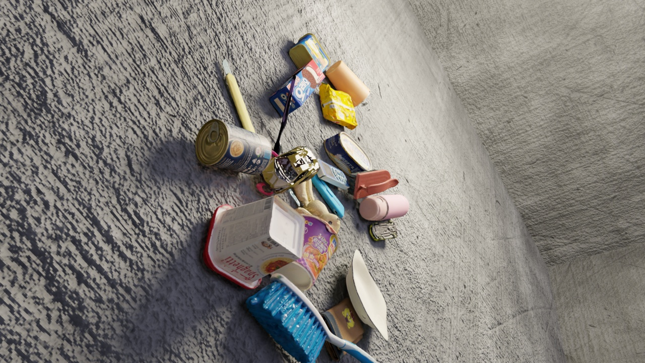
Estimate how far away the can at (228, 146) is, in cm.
78.2
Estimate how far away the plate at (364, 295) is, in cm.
97.1
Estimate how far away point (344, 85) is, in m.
1.279
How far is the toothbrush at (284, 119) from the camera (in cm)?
96.5
